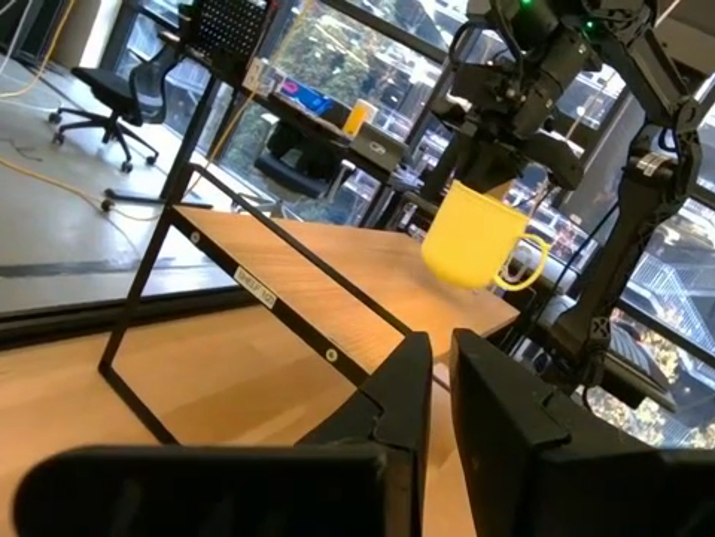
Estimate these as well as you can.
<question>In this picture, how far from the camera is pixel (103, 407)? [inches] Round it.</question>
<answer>Roughly 15 inches.</answer>
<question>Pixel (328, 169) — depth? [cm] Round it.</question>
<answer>It's roughly 314 centimeters from the lens.</answer>
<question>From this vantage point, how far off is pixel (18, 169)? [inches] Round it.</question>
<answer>Close to 97 inches.</answer>
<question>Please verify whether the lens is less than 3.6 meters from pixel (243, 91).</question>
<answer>yes</answer>
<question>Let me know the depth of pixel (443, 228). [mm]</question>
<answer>Estimated at 496 millimeters.</answer>
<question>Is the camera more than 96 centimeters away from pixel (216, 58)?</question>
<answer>yes</answer>
